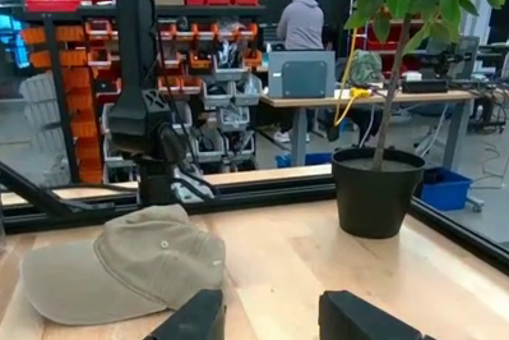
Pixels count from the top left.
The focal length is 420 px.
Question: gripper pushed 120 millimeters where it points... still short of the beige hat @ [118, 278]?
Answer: yes

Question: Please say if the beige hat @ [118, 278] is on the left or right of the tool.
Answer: Should be left.

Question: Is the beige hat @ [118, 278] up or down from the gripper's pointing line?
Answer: Move the gripper down.

